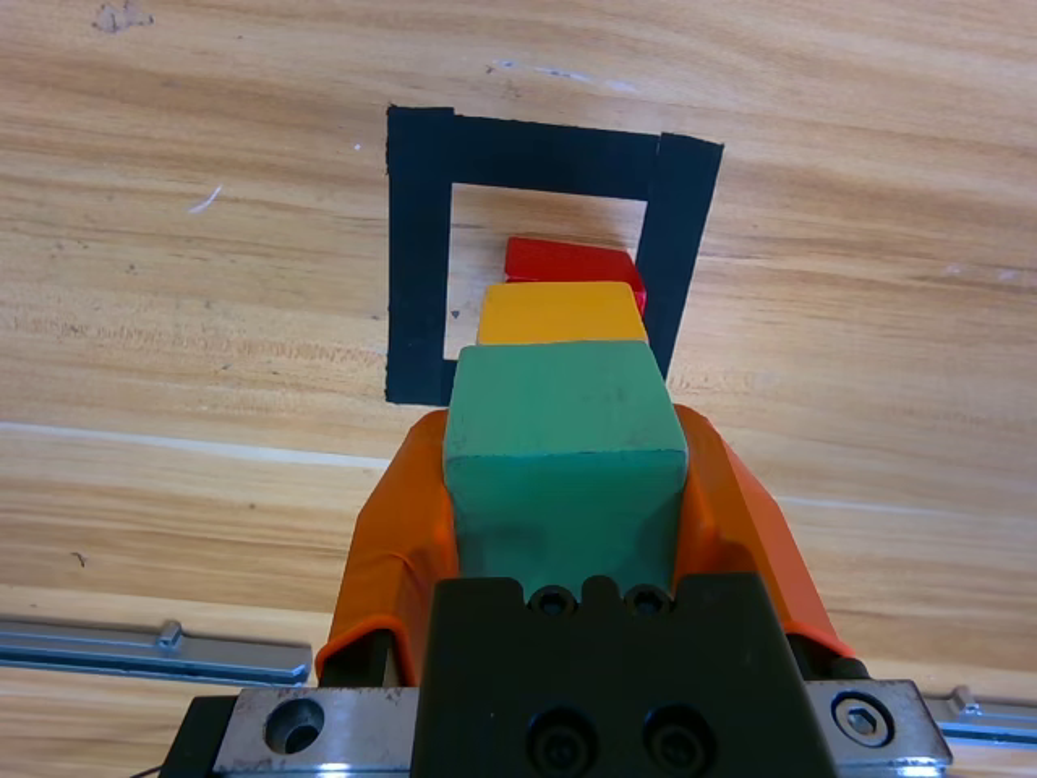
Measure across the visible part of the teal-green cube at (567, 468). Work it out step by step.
Real size ≈ 4.1 cm
Opposite edges: (444, 472), (685, 466)
Size in pixels = √((685 - 444)² + (472 - 466)²) = 241 px
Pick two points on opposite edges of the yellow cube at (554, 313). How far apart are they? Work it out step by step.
Real size ≈ 3.7 cm
Opposite edges: (482, 313), (637, 313)
Size in pixels = 637 - 482 = 155 px
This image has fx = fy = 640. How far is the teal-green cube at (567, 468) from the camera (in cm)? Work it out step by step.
Depth = focal length × real size / size in pixels = 640 × 4.1 / 241 = 10.9 cm
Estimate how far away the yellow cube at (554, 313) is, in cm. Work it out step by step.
Depth = focal length × real size / size in pixels = 640 × 3.7 / 155 = 15.3 cm
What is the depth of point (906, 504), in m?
0.261
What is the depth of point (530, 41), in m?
0.181
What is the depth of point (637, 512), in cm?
11.4
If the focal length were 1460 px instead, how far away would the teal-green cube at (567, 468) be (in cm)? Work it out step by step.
Depth = focal length × real size / size in pixels = 1460 × 4.1 / 241 = 24.8 cm
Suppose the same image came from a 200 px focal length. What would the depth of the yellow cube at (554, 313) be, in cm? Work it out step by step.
Depth = focal length × real size / size in pixels = 200 × 3.7 / 155 = 4.8 cm
